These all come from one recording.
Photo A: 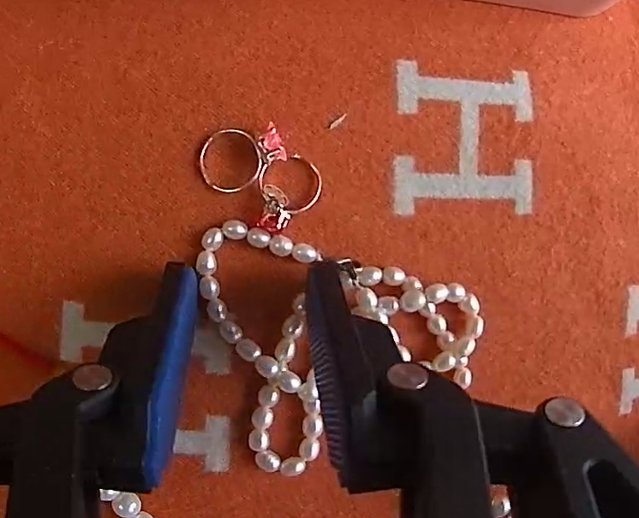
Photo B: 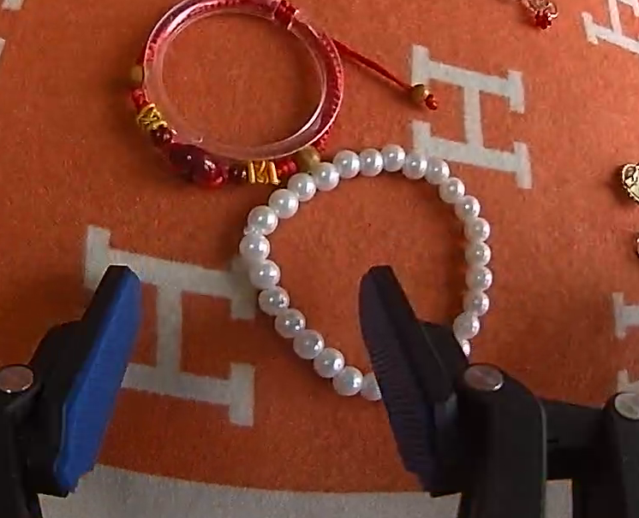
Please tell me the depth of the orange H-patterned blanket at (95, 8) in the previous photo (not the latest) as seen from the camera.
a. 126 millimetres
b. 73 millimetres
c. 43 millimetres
a. 126 millimetres
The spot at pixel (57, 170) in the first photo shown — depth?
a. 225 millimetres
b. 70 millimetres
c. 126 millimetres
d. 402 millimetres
c. 126 millimetres
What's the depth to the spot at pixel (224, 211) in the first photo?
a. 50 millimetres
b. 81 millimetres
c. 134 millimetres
c. 134 millimetres
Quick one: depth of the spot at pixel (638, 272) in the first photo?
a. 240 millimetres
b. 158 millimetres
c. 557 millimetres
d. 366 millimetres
b. 158 millimetres
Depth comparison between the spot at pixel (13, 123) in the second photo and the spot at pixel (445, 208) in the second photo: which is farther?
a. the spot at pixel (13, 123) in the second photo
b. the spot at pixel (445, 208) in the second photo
b. the spot at pixel (445, 208) in the second photo
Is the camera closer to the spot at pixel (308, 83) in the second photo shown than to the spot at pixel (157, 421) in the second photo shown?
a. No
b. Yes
a. No
